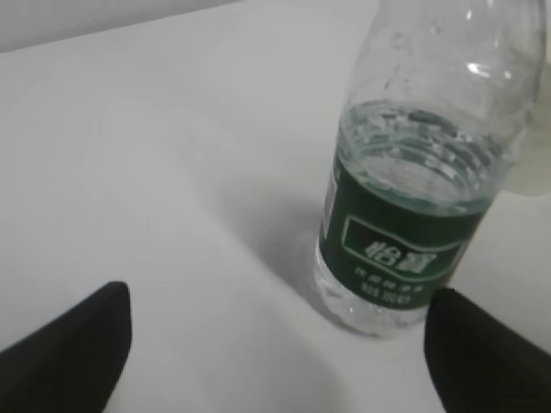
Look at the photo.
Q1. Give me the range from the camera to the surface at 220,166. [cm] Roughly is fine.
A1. Roughly 27 centimetres.

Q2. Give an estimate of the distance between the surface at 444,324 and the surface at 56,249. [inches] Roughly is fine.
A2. Roughly 7 inches.

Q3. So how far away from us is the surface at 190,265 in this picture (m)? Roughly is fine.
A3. Roughly 0.21 metres.

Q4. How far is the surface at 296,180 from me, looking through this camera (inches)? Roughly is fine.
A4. Roughly 10 inches.

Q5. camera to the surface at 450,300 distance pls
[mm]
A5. Roughly 108 millimetres.

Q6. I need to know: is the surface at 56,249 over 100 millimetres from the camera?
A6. Yes.

